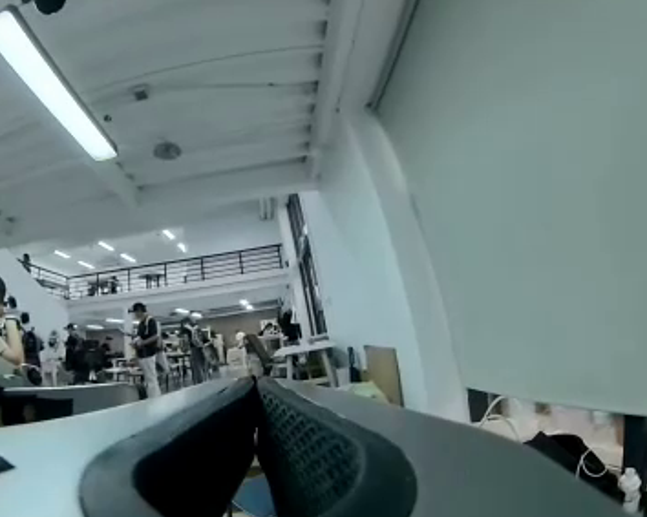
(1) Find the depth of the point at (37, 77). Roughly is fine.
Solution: Approx. 0.7 metres.
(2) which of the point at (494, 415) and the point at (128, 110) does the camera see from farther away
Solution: The point at (128, 110).
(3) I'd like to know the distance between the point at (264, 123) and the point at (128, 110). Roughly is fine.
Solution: Approx. 1.0 metres.
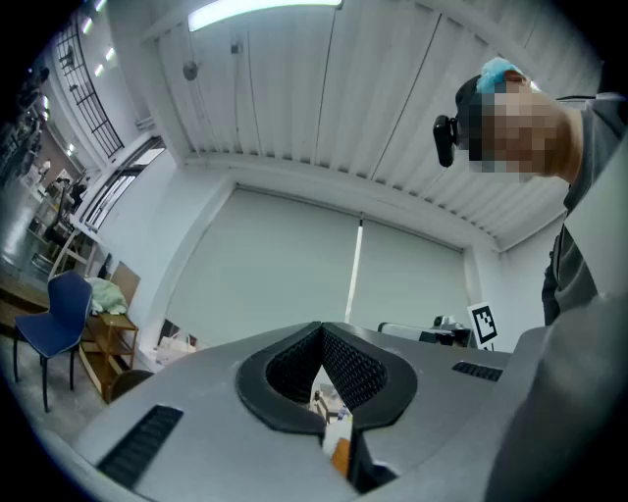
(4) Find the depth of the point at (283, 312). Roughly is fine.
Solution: Approx. 1.2 metres.
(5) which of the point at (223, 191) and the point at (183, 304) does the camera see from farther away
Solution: The point at (223, 191).
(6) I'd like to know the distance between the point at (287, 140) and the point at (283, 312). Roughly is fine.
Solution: Approx. 1.7 metres.
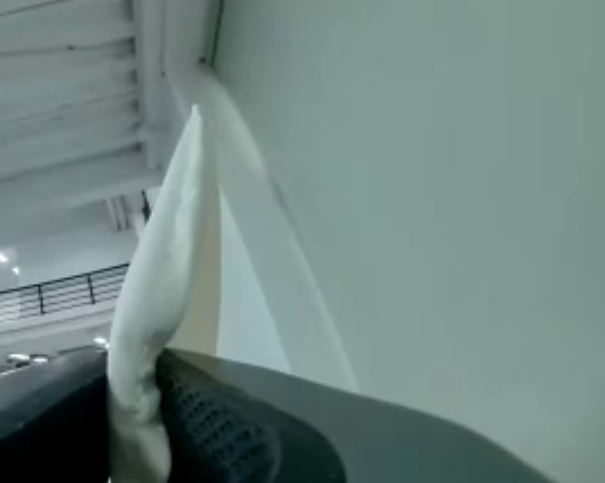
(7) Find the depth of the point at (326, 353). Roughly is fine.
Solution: Approx. 1.2 metres.
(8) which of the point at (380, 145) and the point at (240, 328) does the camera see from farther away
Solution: The point at (240, 328).
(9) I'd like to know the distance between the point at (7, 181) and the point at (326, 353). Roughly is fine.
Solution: Approx. 2.3 metres.
